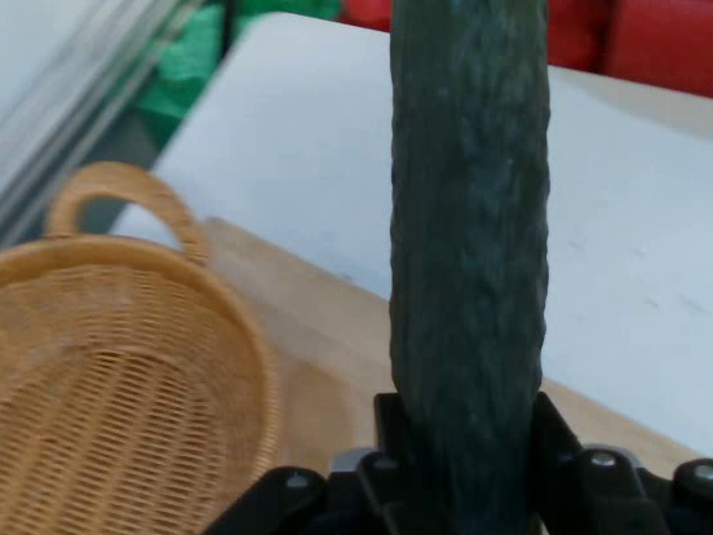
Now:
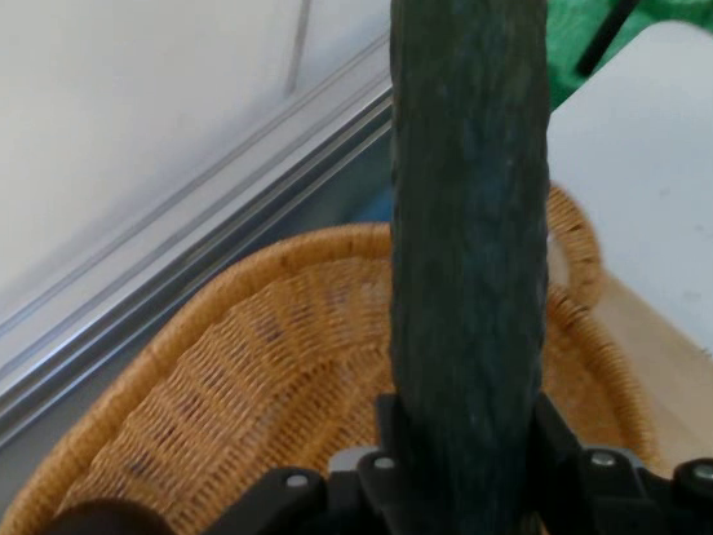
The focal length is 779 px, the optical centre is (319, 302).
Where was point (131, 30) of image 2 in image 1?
out of view
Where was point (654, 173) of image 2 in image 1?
[279, 143]
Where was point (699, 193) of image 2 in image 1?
[317, 149]
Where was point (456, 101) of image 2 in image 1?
moved
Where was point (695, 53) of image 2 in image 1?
[296, 36]
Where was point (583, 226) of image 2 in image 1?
[167, 195]
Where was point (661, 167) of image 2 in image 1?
[284, 136]
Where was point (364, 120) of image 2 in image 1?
[33, 169]
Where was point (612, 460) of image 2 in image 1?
on the gripper
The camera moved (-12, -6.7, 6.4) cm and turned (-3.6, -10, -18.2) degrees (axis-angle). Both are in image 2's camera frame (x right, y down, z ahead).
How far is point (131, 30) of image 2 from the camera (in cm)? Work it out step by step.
In image 1: out of view, so can't triangulate
Depth by eye ≈ 53.4 cm
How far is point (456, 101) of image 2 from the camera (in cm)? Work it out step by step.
In image 1: it moved, so can't triangulate
Depth by eye ≈ 14.1 cm
